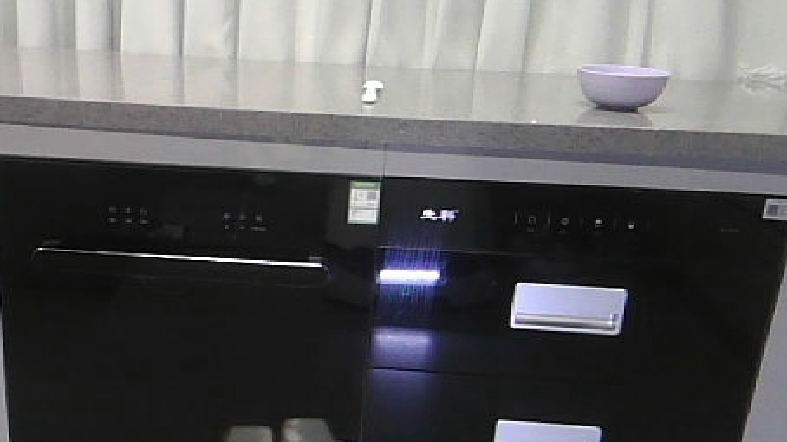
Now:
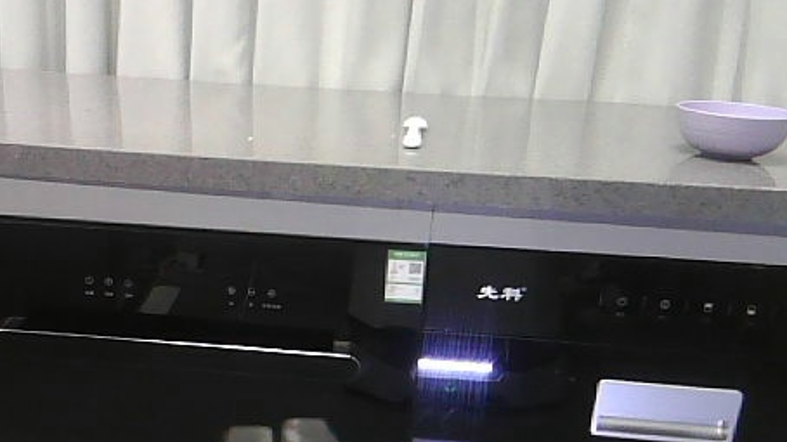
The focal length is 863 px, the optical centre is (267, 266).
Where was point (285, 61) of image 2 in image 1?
[265, 39]
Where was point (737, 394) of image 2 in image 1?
[623, 292]
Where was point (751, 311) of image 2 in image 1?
[631, 225]
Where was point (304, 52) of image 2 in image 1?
[281, 32]
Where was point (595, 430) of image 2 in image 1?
[513, 324]
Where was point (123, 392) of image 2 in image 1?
[140, 301]
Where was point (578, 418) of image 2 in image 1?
[500, 315]
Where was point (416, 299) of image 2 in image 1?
[373, 220]
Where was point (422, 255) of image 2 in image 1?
[376, 185]
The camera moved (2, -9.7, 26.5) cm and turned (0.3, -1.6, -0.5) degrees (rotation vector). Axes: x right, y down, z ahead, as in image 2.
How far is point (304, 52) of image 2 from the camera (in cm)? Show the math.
Same point in image 1: (281, 32)
Lens distortion: small
Corrected for the turn = (281, 32) rotated by (-0.3, 1.6, 0.5) degrees = (307, 37)
Shift in y = 37 - 52 = -15 px
Pixels from centre = 37 - 266 = -229 px
Depth = (focal length · move down - pixels from centre · move ahead) / shift = (863 · (-9.7) - (-229) · 26.5) / (-15) = (-8371.1 - (-6068.5)) / (-15) = -2302.6 / (-15) = 153.5 cm
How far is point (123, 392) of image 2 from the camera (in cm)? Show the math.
Same point in image 1: (140, 301)
Lens distortion: small
Corrected for the turn = (140, 301) rotated by (-0.3, 1.6, 0.5) degrees = (164, 304)
Shift in y = 304 - 392 = -88 px
Pixels from centre = 304 - 266 = 38 px
Depth = (focal length · move down - pixels from centre · move ahead) / shift = (863 · (-9.7) - 38 · 26.5) / (-88) = (-8371.1 - 1007) / (-88) = -9378.1 / (-88) = 106.6 cm
